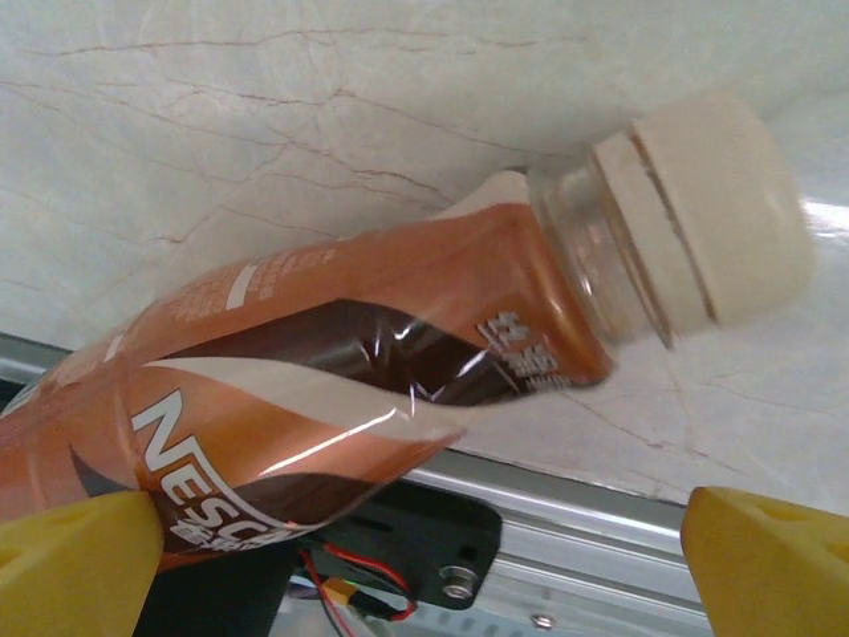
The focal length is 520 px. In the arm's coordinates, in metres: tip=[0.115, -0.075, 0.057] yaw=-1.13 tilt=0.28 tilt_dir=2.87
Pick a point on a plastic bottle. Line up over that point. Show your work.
Plastic bottle: at (332, 358)
Going straight down, the gripper lands at: (455, 344)
Gap right in the image ~ -0.013 m
Gap up in the image ~ 0.034 m, ignoring height (the point only appears below the landing spot because of the viewpoint)
Image right, in the arm's axes = (cos(yaw), sin(yaw)) = (cos(-1.13), sin(-1.13)) = (0.427, -0.904)
Image up, in the arm's axes = (-sin(yaw), cos(yaw)) = (0.904, 0.427)
Move = gap right * image right + gap up * image up = -0.013 * (0.427, -0.904) + 0.034 * (0.904, 0.427) = (0.025, 0.026) m
Goal = tip + move = (0.115, -0.075) + (0.025, 0.026) = (0.140, -0.049) m
Distance to move = sqrt(0.025**2 + 0.026**2) = 0.036 m
Lined up already (within 0.02 m)? 0.036 >= 0.02, so no
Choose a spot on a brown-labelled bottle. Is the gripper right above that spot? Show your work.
Brown-labelled bottle: at (372, 358)
Going straight down, the gripper lands at: (455, 344)
Gap right in the image ~ -0.007 m
Gap up in the image ~ 0.034 m, ignoring height (the point only appears below the landing spot because of the viewpoint)
Image right, in the arm's axes = (cos(yaw), sin(yaw)) = (cos(-1.13), sin(-1.13)) = (0.427, -0.904)
Image up, in the arm's axes = (-sin(yaw), cos(yaw)) = (0.904, 0.427)
Move = gap right * image right + gap up * image up = -0.007 * (0.427, -0.904) + 0.034 * (0.904, 0.427) = (0.028, 0.021) m
Goal = tip + move = (0.115, -0.075) + (0.028, 0.021) = (0.143, -0.054) m
Distance to move = sqrt(0.028**2 + 0.021**2) = 0.035 m
Lined up (within 0.02 m)? 0.035 >= 0.02, so no
